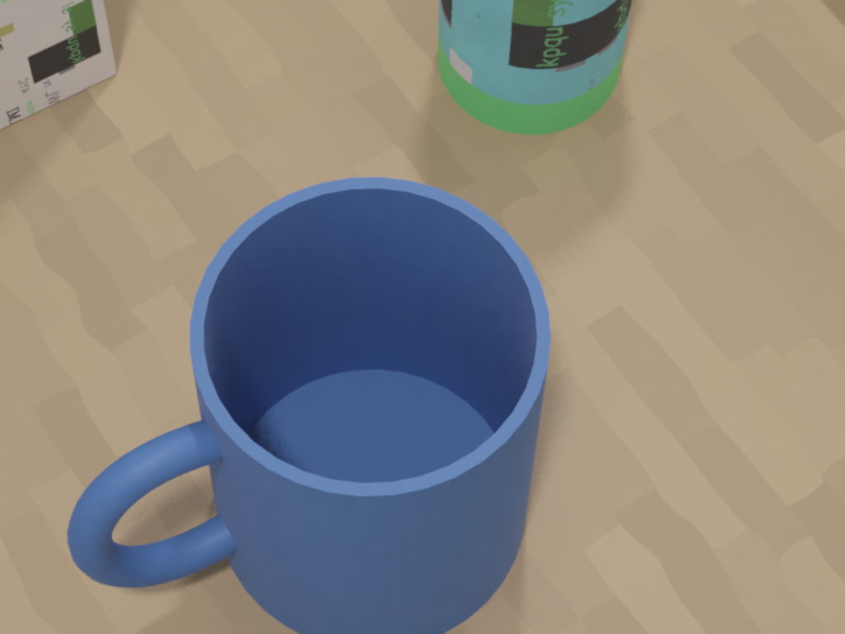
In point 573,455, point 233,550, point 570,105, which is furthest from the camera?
point 570,105

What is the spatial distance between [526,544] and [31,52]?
7.29 inches

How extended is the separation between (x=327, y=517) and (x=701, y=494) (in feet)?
0.421

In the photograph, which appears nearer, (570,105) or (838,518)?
(838,518)

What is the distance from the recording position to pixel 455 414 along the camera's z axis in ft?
1.859

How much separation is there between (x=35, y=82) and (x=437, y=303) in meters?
0.141

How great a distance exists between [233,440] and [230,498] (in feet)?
0.125

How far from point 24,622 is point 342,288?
0.113m

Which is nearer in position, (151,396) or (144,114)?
(151,396)

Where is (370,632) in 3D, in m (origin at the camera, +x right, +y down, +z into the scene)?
(-0.013, 0.075, 0.530)

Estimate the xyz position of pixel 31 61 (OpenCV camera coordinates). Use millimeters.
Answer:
(-104, -68, 593)

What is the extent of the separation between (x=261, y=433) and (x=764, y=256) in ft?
0.472

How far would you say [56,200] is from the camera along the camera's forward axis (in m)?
0.600

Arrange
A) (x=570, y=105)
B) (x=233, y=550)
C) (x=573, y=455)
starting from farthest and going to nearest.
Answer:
1. (x=570, y=105)
2. (x=573, y=455)
3. (x=233, y=550)

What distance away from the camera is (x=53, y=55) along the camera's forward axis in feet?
1.955

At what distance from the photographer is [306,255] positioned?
0.514 meters

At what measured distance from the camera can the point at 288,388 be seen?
1.857 ft

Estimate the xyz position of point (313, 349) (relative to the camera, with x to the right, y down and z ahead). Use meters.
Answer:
(-0.027, 0.008, 0.555)

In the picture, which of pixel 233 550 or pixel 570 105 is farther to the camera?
pixel 570 105

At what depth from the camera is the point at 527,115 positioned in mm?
604

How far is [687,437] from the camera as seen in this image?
1.867ft

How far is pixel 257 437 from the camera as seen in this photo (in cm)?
56.3

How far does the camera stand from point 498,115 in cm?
60.7
